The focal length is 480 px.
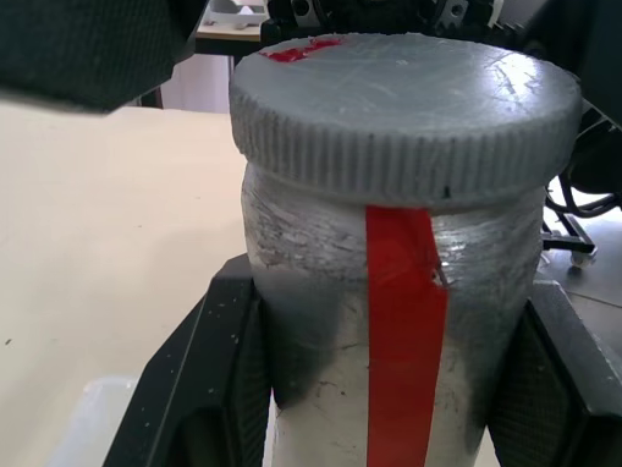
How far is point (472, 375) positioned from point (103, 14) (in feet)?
0.234

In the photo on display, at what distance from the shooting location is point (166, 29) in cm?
7.8

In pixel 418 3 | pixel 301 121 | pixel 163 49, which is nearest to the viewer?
pixel 301 121

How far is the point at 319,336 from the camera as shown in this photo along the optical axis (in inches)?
2.58

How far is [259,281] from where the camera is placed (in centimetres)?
7.2

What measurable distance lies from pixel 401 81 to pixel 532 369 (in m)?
0.044

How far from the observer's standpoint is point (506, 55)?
0.073 metres

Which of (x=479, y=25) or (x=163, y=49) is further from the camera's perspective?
(x=479, y=25)

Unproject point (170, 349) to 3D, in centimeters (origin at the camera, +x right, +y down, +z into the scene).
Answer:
(-2.0, 1.6, 6.9)

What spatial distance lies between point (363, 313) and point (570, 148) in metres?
0.034

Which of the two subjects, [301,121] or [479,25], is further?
[479,25]

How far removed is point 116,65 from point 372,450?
0.068 metres

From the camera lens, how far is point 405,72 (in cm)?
6.7

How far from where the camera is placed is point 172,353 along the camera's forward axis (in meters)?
0.068

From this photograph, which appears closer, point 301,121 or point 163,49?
point 301,121

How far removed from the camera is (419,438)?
0.070 meters

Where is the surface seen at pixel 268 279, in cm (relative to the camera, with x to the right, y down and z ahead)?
(-0.6, 0.7, 6.9)

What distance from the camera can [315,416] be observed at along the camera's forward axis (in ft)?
0.241

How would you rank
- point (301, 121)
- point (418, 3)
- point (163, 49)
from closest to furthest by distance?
point (301, 121) → point (163, 49) → point (418, 3)

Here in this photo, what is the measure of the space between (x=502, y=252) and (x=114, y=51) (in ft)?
0.197

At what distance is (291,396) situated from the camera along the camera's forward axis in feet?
0.251

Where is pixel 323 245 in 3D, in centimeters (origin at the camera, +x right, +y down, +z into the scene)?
(0.2, 0.1, 6.0)
